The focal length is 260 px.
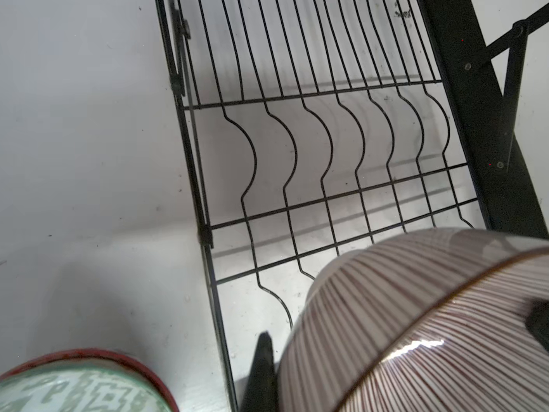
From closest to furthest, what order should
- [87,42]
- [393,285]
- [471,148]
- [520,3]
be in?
[393,285], [87,42], [471,148], [520,3]

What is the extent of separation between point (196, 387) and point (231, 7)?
29.9 cm

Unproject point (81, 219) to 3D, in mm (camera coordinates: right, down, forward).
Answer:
(-142, 9, 199)

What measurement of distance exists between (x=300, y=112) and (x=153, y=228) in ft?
0.502

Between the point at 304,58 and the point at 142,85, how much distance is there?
145mm

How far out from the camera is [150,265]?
206 millimetres

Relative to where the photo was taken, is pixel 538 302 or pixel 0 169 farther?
pixel 0 169

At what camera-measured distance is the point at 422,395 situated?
0.377 ft

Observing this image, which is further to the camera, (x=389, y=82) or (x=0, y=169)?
(x=389, y=82)

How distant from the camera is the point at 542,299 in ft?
0.292

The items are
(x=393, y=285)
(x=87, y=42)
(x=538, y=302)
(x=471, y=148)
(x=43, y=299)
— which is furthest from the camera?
(x=471, y=148)

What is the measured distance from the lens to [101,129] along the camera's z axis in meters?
0.210

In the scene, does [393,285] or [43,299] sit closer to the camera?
[393,285]

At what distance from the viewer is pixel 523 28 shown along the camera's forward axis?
19.4 centimetres

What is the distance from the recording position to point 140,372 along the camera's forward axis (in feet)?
0.472

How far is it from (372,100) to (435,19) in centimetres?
11.2

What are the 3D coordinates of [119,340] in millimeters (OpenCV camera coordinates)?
(-111, 89, 196)

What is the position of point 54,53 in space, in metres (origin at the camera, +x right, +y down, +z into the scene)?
(-0.174, -0.113, 0.209)

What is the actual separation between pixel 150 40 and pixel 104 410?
246 millimetres

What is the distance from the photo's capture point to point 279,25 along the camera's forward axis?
0.239m

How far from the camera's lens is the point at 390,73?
273 mm

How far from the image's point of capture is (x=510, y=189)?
0.759 feet

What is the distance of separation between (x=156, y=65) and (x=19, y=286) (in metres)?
0.183
